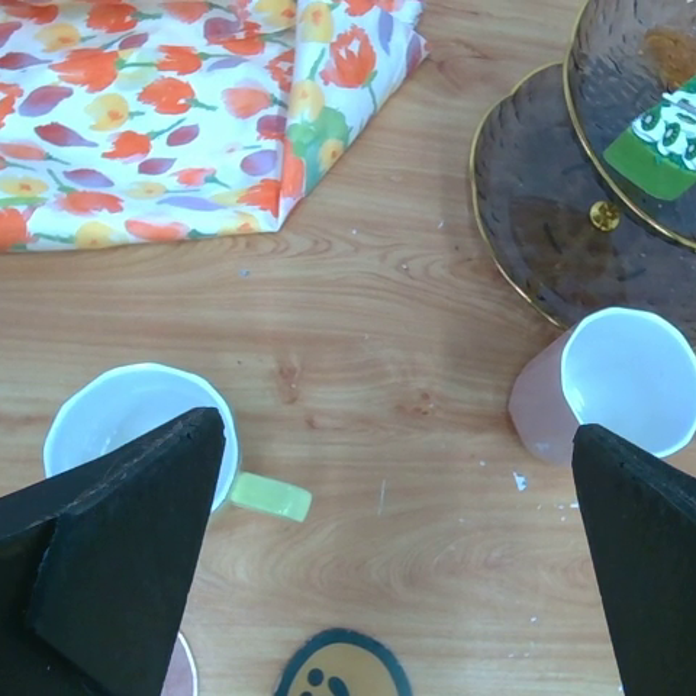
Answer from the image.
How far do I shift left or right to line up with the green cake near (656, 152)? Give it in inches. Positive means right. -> 5.3
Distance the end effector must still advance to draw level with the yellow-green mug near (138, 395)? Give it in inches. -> 3.5
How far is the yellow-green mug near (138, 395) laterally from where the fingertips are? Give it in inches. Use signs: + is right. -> -4.8
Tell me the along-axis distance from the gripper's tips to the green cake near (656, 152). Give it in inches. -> 8.6
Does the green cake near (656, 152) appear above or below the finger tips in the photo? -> above
